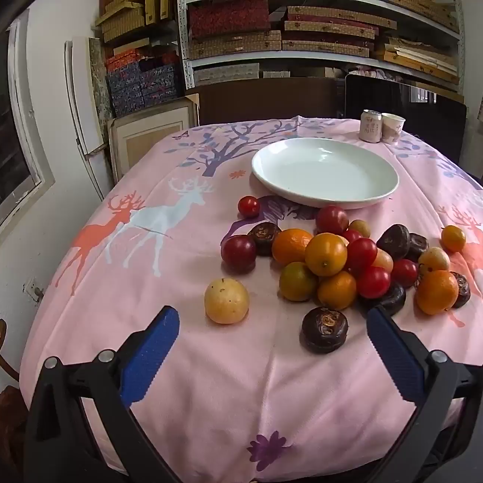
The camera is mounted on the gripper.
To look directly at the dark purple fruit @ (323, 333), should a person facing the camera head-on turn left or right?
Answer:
Left
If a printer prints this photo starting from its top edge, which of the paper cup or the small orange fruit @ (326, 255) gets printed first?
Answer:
The paper cup
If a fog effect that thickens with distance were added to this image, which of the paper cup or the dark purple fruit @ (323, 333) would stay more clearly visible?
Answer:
The dark purple fruit
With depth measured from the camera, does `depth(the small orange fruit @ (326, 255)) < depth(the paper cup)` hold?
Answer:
Yes
